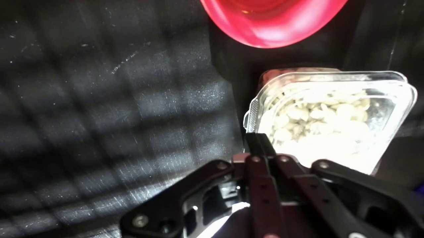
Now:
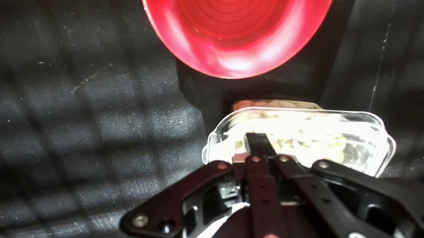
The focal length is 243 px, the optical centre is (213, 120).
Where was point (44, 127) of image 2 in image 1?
[87, 107]
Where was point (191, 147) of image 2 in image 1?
[222, 119]
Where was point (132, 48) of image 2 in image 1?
[168, 26]
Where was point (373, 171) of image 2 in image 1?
[397, 126]
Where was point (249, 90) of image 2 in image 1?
[277, 60]
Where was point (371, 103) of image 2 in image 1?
[388, 66]
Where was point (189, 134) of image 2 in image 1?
[221, 107]
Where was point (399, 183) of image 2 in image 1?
[411, 142]
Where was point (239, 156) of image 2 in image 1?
moved
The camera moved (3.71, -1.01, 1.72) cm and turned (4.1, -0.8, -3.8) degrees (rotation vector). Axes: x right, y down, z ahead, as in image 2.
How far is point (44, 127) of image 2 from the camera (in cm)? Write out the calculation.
Match in image 1: (87, 107)
Lens distortion: small
Without the rotation = (87, 107) rotated by (-4.1, 0.8, 3.8) degrees = (92, 116)
Disparity in x = 92 − 44 = 48 px
Pixels from centre = 92 − 213 = -121 px
Depth = (focal length × move right − pixels from centre × move ahead) ÷ disparity = (243 × 3.71 − (-121) × 1.72) ÷ 48 = (901.53 − (-208.12)) ÷ 48 = 1109.65 ÷ 48 = 23.1 cm
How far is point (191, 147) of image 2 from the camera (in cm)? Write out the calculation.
Match in image 1: (222, 119)
Lens distortion: small
Without the rotation = (222, 119) rotated by (-4.1, 0.8, 3.8) degrees = (225, 137)
Disparity in x = 225 − 191 = 34 px
Pixels from centre = 225 − 213 = 12 px
Depth = (focal length × move right − pixels from centre × move ahead) ÷ disparity = (243 × 3.71 − 12 × 1.72) ÷ 34 = (901.53 − 20.64) ÷ 34 = 880.89 ÷ 34 = 25.9 cm
